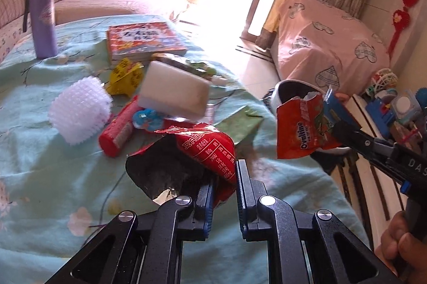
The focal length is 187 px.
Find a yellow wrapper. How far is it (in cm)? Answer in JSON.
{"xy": [125, 75], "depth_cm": 23.1}
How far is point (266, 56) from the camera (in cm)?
198.1
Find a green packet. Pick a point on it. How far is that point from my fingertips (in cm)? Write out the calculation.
Where the fingertips would meet: pixel (223, 166), depth ≈ 13.1 cm
Green packet: pixel (242, 125), depth ≈ 22.0 cm
Forward = object depth − fingertip depth = 22.0 − 13.1 = 8.9 cm
Right of the fingertips ≈ 2.2 cm
Down from the fingertips ≈ -2.6 cm
Total distance = √(forward² + right² + down²) = √(8.9² + 2.2² + (-2.6)²) = 9.5 cm
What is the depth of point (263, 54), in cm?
197.7
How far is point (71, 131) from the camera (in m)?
0.157
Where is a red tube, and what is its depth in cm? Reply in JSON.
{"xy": [119, 131], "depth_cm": 18.3}
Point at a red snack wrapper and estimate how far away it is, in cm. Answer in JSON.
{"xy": [202, 149], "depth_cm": 9.7}
